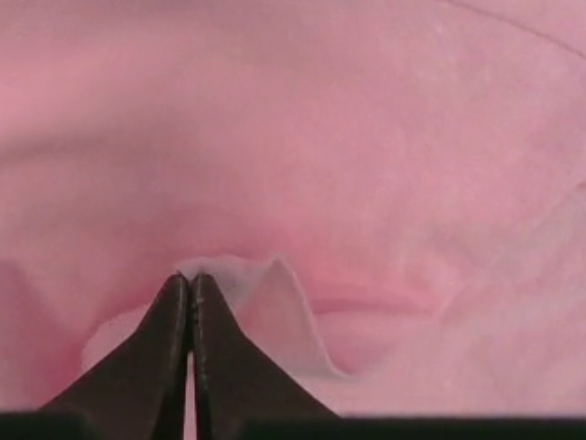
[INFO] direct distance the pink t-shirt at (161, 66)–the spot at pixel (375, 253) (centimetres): 8
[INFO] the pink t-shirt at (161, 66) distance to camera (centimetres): 17
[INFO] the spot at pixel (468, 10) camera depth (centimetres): 17
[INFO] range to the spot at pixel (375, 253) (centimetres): 20
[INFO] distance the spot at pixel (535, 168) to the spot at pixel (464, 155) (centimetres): 2
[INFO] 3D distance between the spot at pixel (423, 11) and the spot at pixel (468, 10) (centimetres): 1
